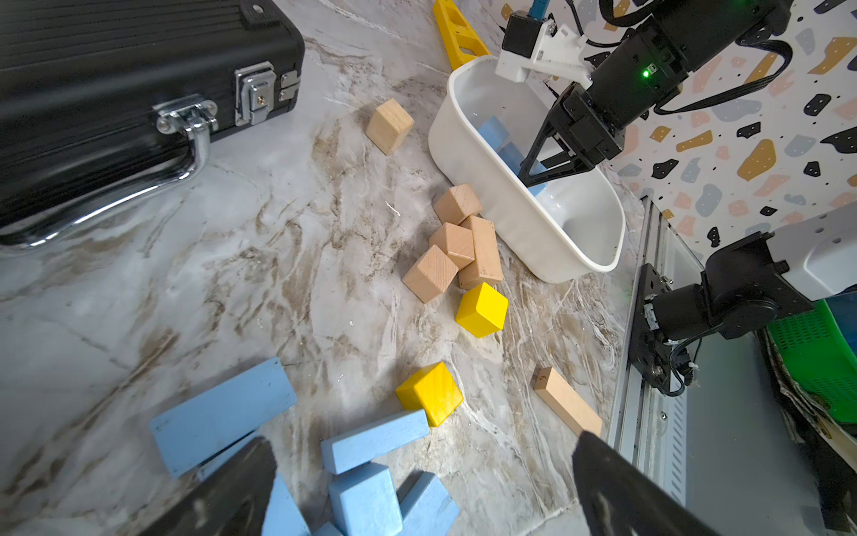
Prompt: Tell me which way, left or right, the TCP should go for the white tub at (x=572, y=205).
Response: The white tub at (x=572, y=205)? right.

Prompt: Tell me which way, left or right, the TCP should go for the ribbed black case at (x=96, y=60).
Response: The ribbed black case at (x=96, y=60)? left.

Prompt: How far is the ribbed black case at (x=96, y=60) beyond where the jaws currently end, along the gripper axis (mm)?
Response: Around 104 mm to go.

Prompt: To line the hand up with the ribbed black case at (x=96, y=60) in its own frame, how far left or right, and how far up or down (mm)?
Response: You'd move 151 mm left and 110 mm up.

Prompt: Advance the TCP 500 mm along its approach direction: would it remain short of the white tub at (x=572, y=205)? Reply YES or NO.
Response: NO.

